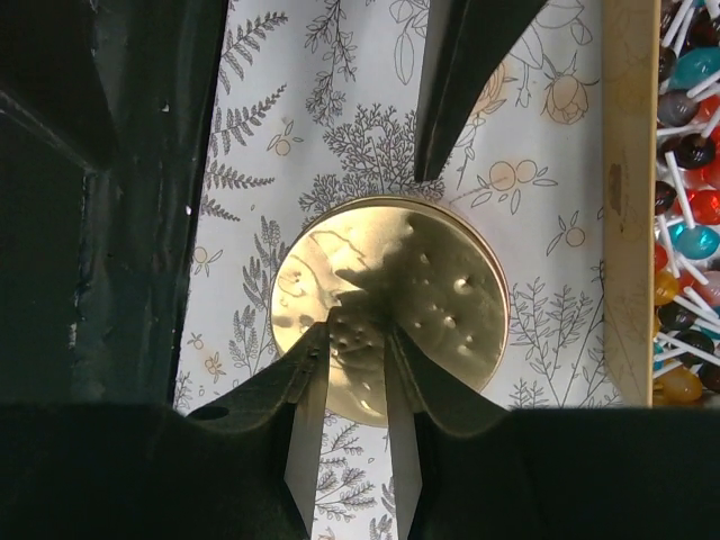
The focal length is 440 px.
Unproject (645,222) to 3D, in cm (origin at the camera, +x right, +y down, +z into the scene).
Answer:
(9.4, -1.7, 14.4)

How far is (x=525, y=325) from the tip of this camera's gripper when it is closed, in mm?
100

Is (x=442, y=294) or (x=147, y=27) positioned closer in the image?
(x=442, y=294)

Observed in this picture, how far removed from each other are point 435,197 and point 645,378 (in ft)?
0.358

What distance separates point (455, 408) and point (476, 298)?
0.072m

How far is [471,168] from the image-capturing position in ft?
0.643

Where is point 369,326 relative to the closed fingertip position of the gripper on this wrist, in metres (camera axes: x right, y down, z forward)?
(0.004, -0.002, 0.001)

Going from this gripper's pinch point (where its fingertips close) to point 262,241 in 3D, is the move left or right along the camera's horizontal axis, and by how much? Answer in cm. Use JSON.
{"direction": "left", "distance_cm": 4.8}

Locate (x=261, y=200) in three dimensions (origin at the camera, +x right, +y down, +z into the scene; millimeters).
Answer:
(-49, -37, 220)

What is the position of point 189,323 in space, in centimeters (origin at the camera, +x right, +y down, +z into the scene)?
(-9.5, 2.7, 24.6)

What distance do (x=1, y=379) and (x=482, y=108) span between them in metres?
0.335

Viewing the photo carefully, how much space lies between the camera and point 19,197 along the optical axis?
0.248 metres

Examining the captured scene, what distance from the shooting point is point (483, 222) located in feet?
0.659

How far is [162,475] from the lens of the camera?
0.035 metres

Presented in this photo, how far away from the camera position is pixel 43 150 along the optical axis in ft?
0.777

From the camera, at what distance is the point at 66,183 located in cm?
23.9

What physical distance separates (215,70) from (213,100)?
1.4 centimetres

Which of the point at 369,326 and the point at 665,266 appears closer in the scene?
the point at 369,326

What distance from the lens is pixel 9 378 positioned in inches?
11.24

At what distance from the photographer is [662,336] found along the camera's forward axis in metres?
0.182

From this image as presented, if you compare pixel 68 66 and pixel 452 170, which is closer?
pixel 68 66

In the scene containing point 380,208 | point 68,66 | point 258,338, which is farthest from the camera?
point 258,338

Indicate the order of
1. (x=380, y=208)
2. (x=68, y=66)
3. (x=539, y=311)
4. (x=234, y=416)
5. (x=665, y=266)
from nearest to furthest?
(x=234, y=416) → (x=68, y=66) → (x=380, y=208) → (x=665, y=266) → (x=539, y=311)

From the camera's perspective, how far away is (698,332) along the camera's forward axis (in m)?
0.183

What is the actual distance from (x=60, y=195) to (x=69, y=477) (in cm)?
26.3

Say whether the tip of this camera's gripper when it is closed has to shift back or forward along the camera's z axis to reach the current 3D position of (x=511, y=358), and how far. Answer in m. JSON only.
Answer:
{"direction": "forward", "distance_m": 0.065}

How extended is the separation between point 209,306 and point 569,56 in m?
0.208
